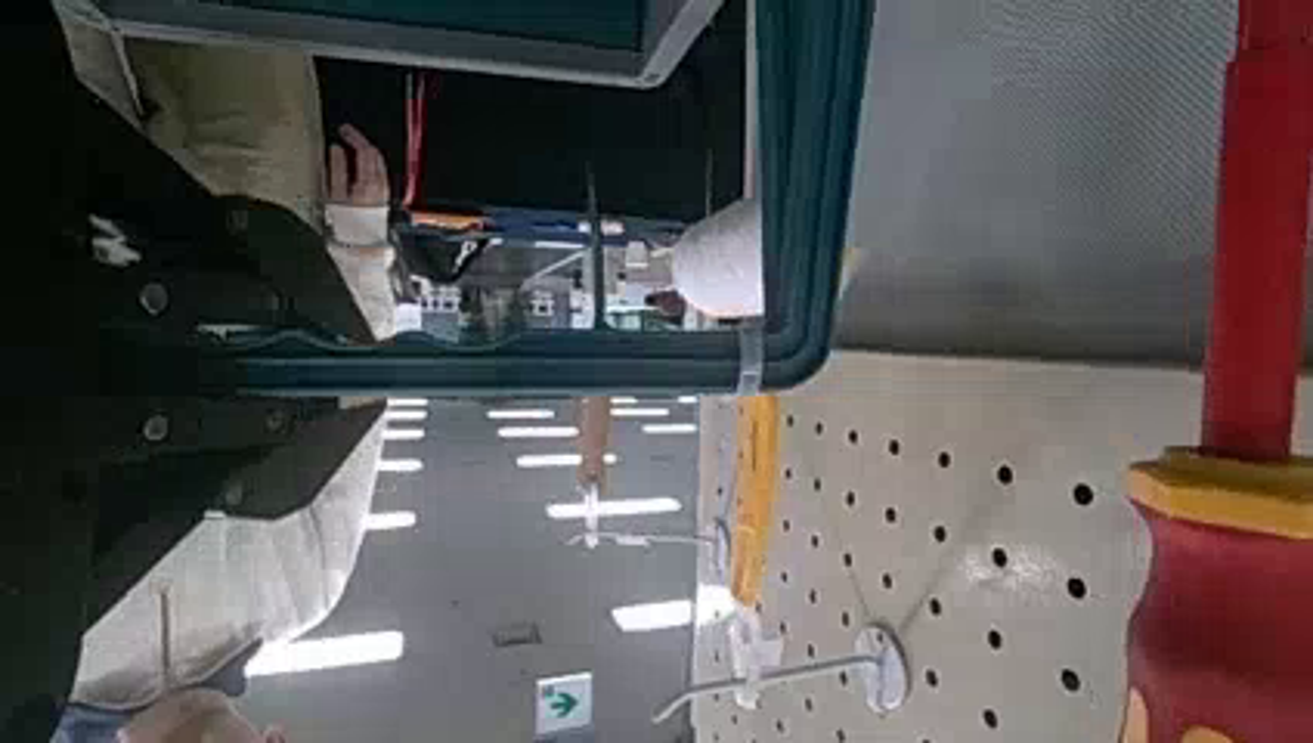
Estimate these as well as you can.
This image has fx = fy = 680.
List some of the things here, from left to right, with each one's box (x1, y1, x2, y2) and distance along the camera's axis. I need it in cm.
1. ceiling light: [245, 632, 406, 678], 324.7 cm
2. ceiling light: [613, 601, 694, 632], 384.0 cm
3. metal pegboard hook: [653, 625, 910, 724], 28.6 cm
4. white perforated pegboard: [694, 353, 1202, 743], 23.8 cm
5. yellow plastic tool: [731, 396, 780, 607], 26.0 cm

